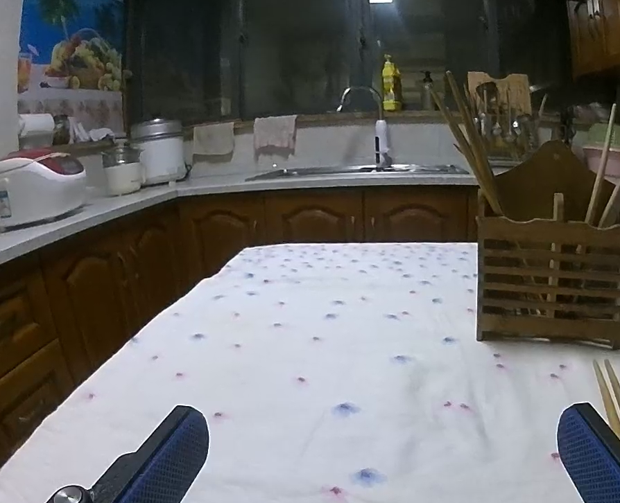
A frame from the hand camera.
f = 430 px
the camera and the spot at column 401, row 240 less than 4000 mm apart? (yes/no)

yes

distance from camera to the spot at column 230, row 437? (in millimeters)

The camera is 263 mm from the spot at column 230, row 437.

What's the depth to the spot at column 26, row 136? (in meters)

The depth is 1.394 m.

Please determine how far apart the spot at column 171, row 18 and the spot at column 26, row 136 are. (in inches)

approx 47.2 in

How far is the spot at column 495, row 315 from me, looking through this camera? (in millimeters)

Depth: 357 mm.

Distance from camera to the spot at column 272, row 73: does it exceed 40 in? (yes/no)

yes

